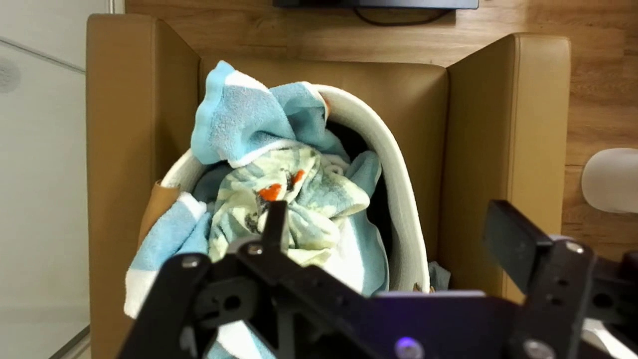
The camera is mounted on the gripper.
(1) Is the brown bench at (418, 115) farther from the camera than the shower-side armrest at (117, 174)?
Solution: yes
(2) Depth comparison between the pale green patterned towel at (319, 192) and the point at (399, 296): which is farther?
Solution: the pale green patterned towel at (319, 192)
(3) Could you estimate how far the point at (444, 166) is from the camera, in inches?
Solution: 33.0 in
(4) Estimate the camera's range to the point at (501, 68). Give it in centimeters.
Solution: 60.7 cm
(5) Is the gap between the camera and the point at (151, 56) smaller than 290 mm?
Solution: no
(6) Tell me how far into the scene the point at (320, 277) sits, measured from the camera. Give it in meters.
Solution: 0.094 m
